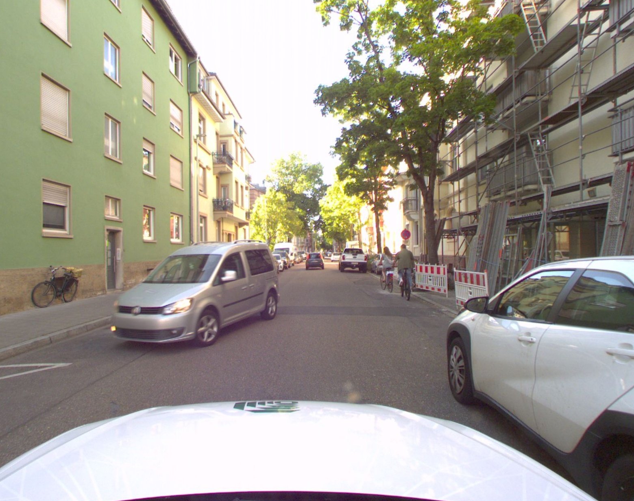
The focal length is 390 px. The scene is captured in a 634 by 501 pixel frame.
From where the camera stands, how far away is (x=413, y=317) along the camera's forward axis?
9.51m

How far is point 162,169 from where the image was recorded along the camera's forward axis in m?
18.5

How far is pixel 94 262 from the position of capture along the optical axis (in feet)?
41.3

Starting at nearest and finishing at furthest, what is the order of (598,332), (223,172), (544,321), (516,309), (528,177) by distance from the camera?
(598,332), (544,321), (516,309), (528,177), (223,172)

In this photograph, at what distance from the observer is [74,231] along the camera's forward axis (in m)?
11.5

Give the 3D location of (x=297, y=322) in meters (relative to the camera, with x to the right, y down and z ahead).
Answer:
(-0.51, 1.55, 8.63)

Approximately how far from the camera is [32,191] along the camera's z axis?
31.6 ft

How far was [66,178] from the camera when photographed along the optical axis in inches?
439

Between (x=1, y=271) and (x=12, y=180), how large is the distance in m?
2.29

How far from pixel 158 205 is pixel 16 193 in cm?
896

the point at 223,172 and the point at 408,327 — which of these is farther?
the point at 223,172

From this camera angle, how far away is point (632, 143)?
30.7 ft

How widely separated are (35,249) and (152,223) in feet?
26.2

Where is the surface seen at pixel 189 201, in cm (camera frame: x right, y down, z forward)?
(-767, -284, 2252)

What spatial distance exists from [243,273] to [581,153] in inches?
406

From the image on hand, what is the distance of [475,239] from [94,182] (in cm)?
1293

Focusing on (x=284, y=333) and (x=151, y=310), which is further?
(x=284, y=333)

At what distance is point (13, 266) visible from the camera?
8.96m

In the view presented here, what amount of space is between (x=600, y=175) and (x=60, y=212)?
46.3 feet

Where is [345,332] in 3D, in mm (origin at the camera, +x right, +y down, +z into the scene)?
(461, 1511, 7466)

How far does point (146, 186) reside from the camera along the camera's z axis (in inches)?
660

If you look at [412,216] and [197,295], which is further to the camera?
[412,216]

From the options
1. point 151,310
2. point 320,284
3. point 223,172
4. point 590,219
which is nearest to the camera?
point 151,310
